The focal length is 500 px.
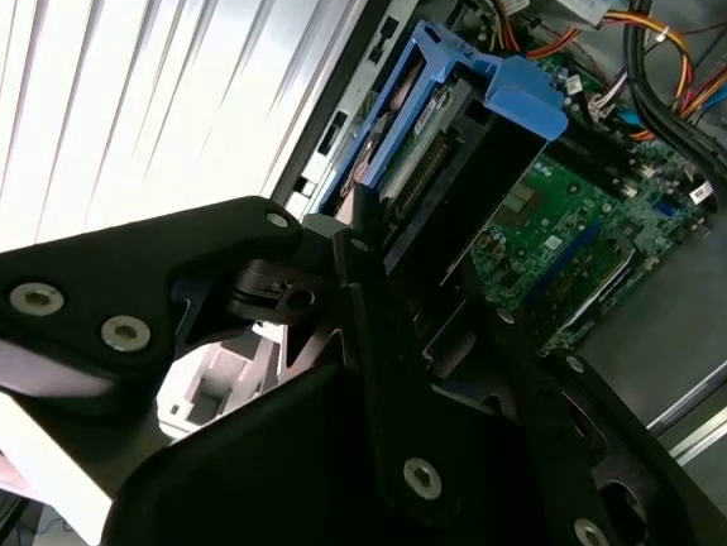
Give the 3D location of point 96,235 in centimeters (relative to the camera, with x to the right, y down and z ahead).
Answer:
(-4.4, -0.6, 8.2)

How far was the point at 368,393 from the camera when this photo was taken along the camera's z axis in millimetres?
74

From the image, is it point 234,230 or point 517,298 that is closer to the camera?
point 234,230

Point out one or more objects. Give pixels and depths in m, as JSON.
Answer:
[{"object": "motherboard", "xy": [560, 242], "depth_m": 0.473}]

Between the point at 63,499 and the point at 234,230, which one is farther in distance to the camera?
the point at 234,230

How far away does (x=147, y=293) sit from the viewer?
7.6 centimetres

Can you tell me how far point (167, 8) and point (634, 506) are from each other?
445mm

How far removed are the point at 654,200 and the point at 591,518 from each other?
0.45m

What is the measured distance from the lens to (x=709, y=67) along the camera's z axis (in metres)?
0.40

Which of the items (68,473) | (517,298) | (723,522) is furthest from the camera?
(517,298)

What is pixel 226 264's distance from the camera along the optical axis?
9.5 centimetres

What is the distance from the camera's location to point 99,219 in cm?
49.1

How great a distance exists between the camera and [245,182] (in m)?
0.47

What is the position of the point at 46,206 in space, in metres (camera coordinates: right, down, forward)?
(-0.311, -0.065, 0.485)

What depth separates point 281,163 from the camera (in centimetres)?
28.4

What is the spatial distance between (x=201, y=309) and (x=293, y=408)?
0.04 meters

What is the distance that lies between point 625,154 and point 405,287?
37.2cm

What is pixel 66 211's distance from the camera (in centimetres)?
48.7
